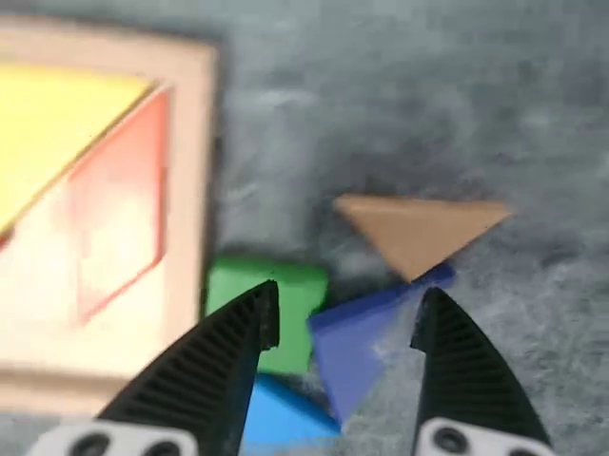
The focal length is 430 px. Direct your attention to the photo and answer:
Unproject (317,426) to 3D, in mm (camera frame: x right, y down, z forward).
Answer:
(1, 69, 149)

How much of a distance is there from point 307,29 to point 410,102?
0.111 feet

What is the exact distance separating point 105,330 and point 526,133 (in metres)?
0.146

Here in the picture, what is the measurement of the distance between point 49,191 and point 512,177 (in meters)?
0.136

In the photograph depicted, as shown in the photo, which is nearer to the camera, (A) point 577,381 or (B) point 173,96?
(B) point 173,96

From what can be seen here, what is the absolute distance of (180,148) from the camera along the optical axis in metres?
0.117

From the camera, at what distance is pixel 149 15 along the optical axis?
113 mm

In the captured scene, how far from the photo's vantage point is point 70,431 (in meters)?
0.071

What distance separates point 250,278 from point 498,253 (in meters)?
0.078

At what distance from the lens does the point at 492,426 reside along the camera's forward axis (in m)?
0.078

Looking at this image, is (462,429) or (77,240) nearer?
(462,429)

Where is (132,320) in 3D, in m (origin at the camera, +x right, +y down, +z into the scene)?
(-0.060, 0.031, 0.143)

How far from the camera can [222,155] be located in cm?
12.5

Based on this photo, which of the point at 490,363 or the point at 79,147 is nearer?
the point at 490,363

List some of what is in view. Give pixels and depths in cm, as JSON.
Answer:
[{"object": "green square", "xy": [296, 313], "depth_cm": 13.5}, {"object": "tan triangle", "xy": [419, 229], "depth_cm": 12.4}, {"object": "dark blue triangle", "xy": [357, 332], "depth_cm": 13.2}]

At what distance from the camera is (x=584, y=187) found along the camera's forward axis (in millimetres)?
127

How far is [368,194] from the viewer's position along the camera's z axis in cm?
12.9

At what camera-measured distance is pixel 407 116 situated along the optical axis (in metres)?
0.121
